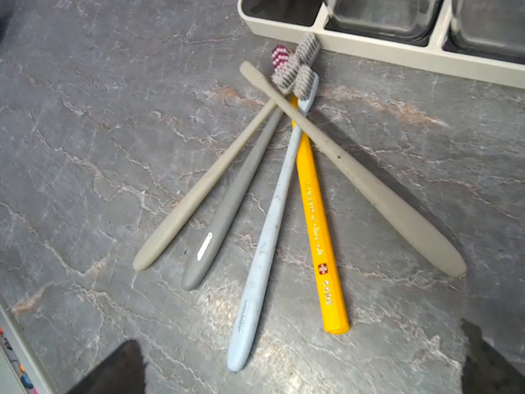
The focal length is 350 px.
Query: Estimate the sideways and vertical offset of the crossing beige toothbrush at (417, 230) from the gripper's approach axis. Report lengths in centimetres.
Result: right: 6.3 cm, then down: 2.8 cm
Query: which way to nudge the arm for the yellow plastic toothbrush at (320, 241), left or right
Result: right
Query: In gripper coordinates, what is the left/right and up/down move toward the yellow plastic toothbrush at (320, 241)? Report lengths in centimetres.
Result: right: 1.1 cm, then down: 4.4 cm
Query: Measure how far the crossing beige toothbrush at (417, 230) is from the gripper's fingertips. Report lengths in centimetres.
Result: 11.8 cm
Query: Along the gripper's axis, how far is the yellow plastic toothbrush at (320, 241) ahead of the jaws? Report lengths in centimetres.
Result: 10.6 cm
